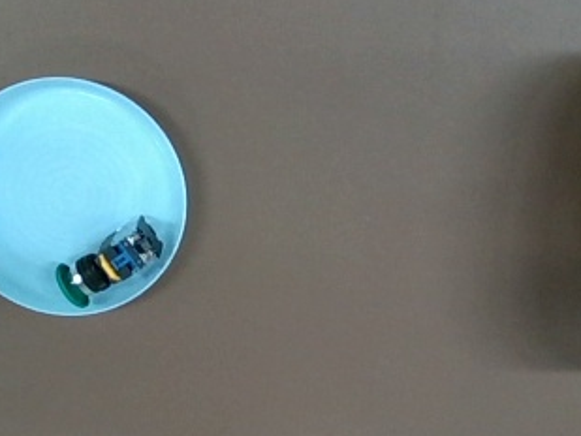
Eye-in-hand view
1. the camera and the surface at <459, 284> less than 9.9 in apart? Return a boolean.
false
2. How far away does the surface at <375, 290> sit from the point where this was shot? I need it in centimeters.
~58.6 cm
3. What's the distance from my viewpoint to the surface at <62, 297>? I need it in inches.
~22.1 in
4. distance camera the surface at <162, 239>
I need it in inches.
~21.9 in
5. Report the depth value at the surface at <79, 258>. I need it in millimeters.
~537 mm
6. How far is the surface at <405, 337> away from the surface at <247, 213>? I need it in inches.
~6.5 in
